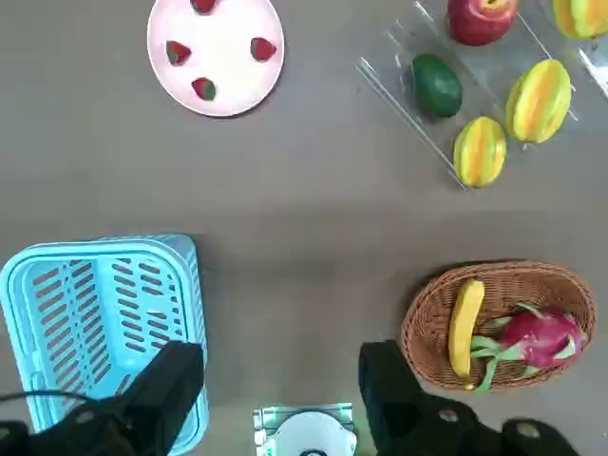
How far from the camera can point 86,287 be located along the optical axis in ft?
1.96

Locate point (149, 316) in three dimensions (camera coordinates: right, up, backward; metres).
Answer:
(-0.282, -0.152, -0.657)

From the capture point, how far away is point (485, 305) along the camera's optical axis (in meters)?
0.68

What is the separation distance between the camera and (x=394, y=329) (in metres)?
0.70

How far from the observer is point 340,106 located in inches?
23.14

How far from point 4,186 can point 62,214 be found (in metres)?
0.10

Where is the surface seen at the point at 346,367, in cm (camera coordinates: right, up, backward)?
(7.7, -26.3, -71.4)

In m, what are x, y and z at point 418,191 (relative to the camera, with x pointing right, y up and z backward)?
(0.191, 0.070, -0.631)

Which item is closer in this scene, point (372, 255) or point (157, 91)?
point (157, 91)

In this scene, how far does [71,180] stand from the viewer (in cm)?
59.5

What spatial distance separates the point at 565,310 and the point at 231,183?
64.1 centimetres

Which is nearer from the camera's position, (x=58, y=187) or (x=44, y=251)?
(x=44, y=251)

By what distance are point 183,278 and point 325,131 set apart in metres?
0.32

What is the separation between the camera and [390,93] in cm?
58.7

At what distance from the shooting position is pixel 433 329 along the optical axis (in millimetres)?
685

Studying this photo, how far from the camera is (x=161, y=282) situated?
64.2 centimetres

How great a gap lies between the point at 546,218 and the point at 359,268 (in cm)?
34.9

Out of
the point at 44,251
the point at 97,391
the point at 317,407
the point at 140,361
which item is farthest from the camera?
the point at 317,407

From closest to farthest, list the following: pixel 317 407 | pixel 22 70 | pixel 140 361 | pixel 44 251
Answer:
pixel 44 251 < pixel 22 70 < pixel 140 361 < pixel 317 407

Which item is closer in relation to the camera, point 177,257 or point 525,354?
point 177,257

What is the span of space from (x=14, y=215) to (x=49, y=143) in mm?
138

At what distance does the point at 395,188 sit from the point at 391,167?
0.04 meters

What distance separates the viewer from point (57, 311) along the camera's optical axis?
52.9 centimetres
